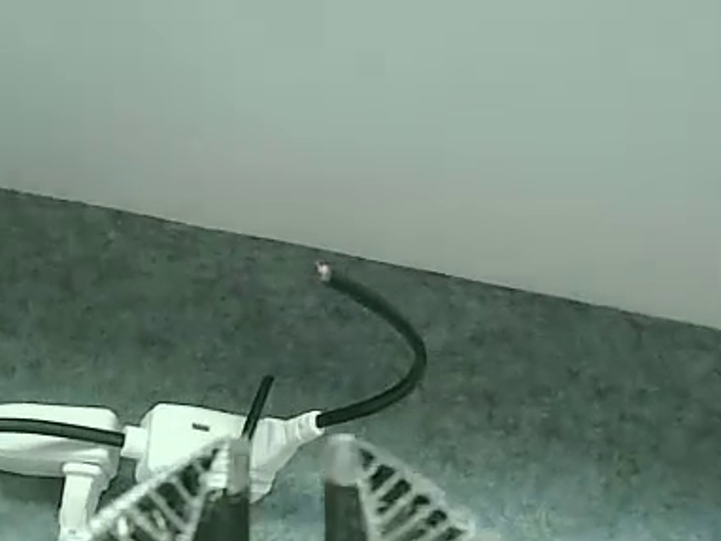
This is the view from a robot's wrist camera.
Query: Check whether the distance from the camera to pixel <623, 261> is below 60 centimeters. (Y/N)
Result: Y.
